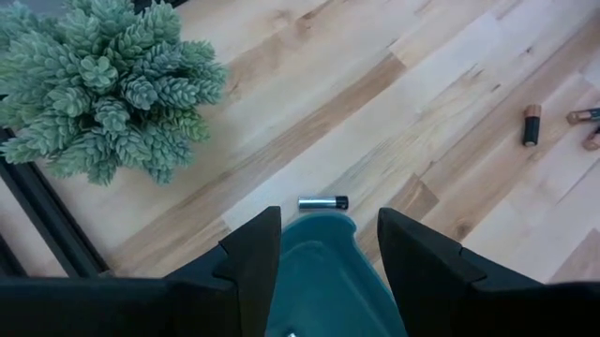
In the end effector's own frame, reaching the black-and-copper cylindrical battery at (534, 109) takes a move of 260 millimeters to the right, 5 millimeters up and 259 millimeters forward.
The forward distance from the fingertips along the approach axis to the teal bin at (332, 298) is 131 millimeters.
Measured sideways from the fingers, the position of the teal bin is 17 millimeters to the right.
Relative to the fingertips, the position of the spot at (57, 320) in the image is lower.
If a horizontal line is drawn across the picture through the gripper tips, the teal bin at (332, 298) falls below it.
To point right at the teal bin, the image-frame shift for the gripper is down.
